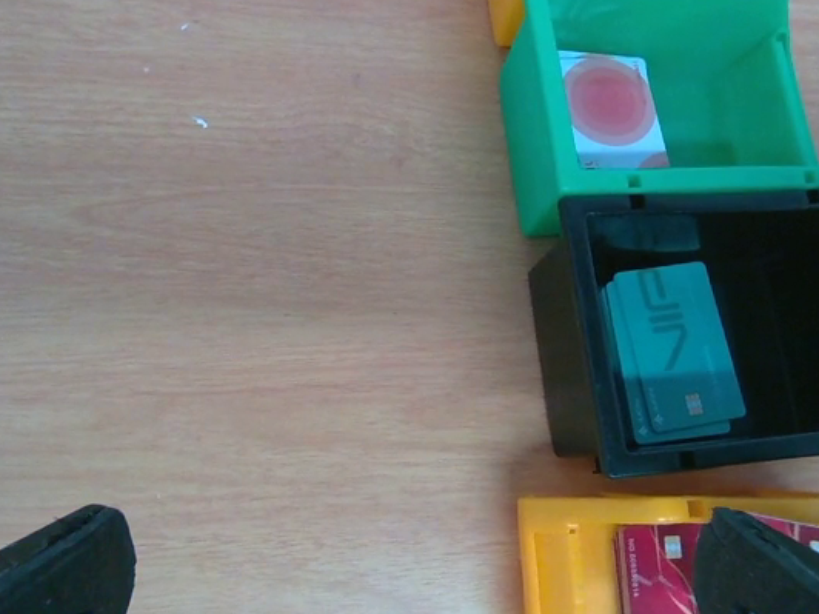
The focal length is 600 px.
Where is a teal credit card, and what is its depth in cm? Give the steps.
Position in the image: (665, 303)
Endpoints: (653, 268), (697, 425)
Size in the image = √((697 − 653)² + (425 − 268)²) = 163 px
Actual size ≈ 8.5 cm
Distance = focal length × actual size ÷ size in the image = 600 × 8.5 ÷ 163 = 31.3 cm
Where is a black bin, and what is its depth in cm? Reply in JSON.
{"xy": [768, 250], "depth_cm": 33.2}
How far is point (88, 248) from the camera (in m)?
0.30
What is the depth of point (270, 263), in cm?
31.6
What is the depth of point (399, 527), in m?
0.30
